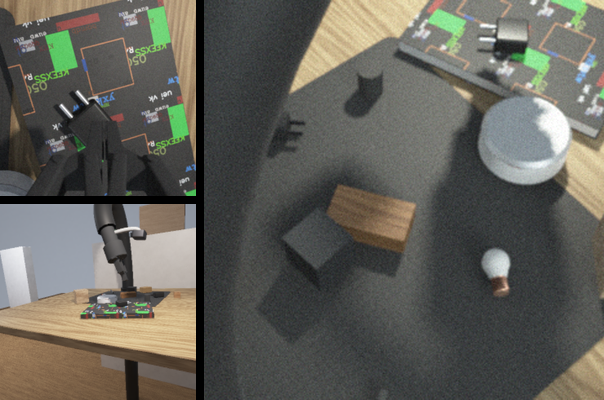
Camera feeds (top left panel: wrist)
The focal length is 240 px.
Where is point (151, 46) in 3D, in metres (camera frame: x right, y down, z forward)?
(0.052, -0.050, 0.229)

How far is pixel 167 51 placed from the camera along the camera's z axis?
233mm

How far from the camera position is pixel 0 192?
0.211 m

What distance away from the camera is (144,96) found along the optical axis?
23.7 centimetres

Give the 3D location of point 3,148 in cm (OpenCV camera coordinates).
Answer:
(-9.5, 5.1, 24.0)

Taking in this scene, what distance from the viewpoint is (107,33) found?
0.221m

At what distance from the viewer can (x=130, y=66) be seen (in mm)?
230

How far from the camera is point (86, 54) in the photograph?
0.221 meters

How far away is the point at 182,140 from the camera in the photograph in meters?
0.252

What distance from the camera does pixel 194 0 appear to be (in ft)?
0.810

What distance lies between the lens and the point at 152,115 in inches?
9.53

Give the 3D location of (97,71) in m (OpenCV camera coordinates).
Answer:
(0.000, -0.026, 0.225)
